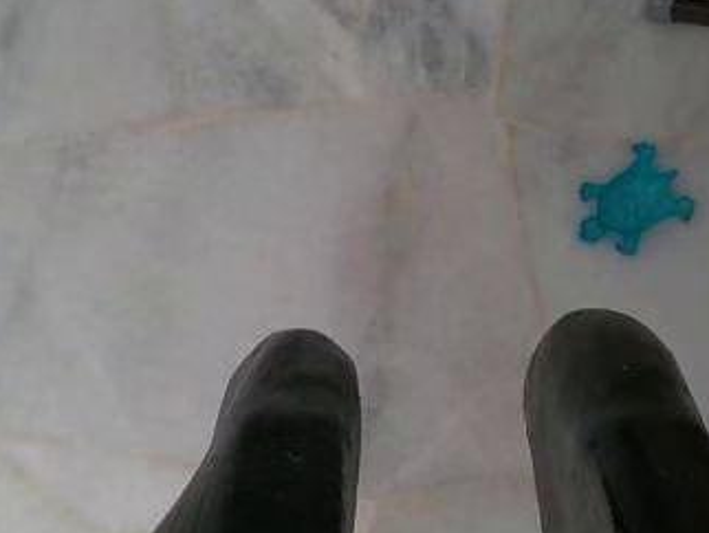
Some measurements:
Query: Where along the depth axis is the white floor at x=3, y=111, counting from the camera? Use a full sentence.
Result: Relative to the camera, the white floor at x=3, y=111 sits at a depth of 70.6 cm.
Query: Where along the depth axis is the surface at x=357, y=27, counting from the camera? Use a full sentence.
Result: Relative to the camera, the surface at x=357, y=27 sits at a depth of 72.3 cm.
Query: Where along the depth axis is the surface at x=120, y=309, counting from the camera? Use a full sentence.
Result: Relative to the camera, the surface at x=120, y=309 sits at a depth of 67.9 cm.
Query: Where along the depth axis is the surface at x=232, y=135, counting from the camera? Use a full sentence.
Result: Relative to the camera, the surface at x=232, y=135 sits at a depth of 70.4 cm.
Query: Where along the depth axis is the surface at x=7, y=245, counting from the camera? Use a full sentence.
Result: Relative to the camera, the surface at x=7, y=245 sits at a depth of 68.6 cm.
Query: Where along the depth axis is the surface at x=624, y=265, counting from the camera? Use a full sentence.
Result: Relative to the camera, the surface at x=624, y=265 sits at a depth of 69.2 cm.
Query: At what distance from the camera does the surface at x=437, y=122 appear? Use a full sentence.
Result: From where the picture was taken, the surface at x=437, y=122 is about 70.9 cm away.
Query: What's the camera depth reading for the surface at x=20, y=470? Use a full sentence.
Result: The picture puts the surface at x=20, y=470 at a depth of 65.7 cm.
